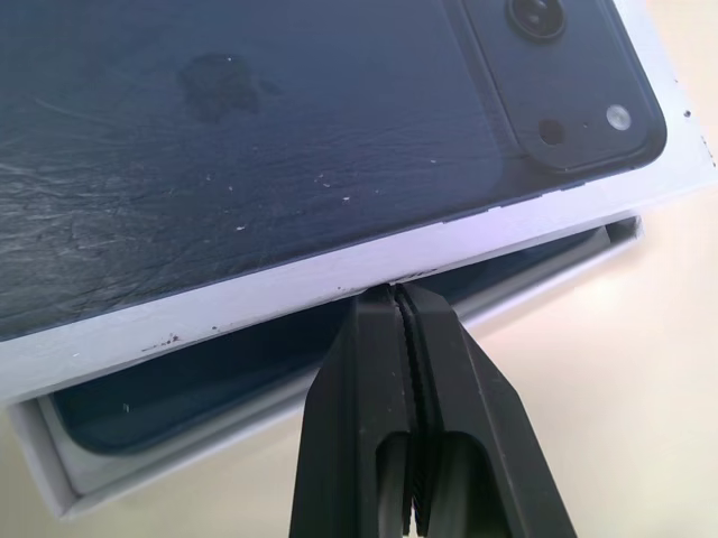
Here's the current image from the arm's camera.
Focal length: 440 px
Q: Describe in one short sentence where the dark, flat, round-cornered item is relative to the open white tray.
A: The dark, flat item is in the white tray.
Q: Find the depth of the white box at (x=265, y=283). [centimeters] Tell me briefly.
A: Its depth is about 9.0 centimetres.
Q: Identify whichever of pixel (x=516, y=160) and pixel (x=74, y=148) lies farther from the camera. Tell me briefly.
A: Pixel (x=516, y=160) is further away.
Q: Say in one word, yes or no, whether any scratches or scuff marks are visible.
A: Yes
Q: Which one is deeper in the image, pixel (x=413, y=495) or pixel (x=116, y=96)? Tell me briefly.
A: The farther one is pixel (x=116, y=96).
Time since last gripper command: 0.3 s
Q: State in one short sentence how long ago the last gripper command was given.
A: The last gripper command was given 0.3 s ago.
Q: How far does pixel (x=490, y=122) lie from the point of view of this shot in centimeters? Tell me briefly.
A: The depth is 11.0 centimetres.
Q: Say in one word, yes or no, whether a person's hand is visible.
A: No
